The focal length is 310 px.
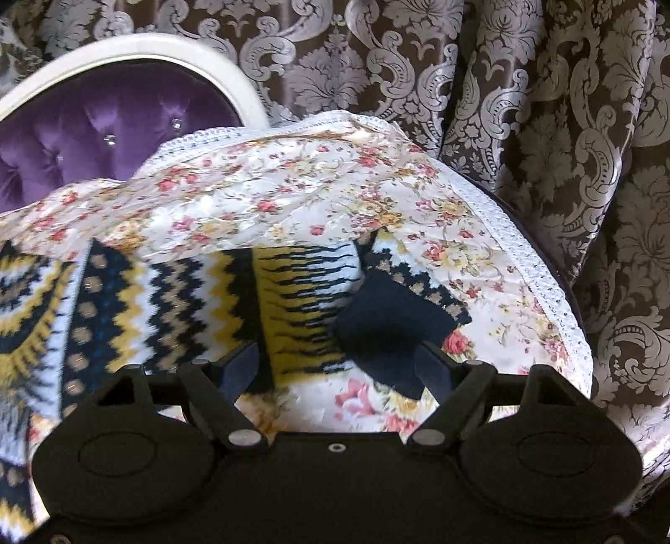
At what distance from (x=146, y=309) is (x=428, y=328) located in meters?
0.185

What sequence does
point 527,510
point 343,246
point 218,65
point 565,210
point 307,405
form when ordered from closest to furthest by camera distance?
1. point 527,510
2. point 307,405
3. point 343,246
4. point 565,210
5. point 218,65

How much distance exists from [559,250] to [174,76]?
51.2 centimetres

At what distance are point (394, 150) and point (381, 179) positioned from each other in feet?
0.249

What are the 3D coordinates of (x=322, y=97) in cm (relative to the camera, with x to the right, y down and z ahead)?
(-2.3, -25.9, 40.4)

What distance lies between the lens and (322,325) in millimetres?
187

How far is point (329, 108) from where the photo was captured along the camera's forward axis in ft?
1.386

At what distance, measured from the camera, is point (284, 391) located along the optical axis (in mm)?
161

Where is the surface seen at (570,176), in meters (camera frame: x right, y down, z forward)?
(0.255, -0.108, 0.261)

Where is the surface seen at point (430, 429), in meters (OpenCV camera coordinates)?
(0.019, 0.033, 0.058)

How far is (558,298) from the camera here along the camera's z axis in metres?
0.242

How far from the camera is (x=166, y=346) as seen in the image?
0.537ft

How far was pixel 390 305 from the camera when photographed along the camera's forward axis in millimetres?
194

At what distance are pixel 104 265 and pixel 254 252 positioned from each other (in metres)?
0.113

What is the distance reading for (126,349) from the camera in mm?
156

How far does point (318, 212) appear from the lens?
0.276 meters

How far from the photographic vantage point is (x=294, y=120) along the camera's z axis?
0.425m

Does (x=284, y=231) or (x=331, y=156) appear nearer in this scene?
(x=284, y=231)

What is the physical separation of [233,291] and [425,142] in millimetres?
367

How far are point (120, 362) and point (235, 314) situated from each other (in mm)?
81

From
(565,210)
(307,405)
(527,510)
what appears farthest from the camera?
(565,210)

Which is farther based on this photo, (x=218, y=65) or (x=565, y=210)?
(x=218, y=65)

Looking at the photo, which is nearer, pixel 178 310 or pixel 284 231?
pixel 178 310
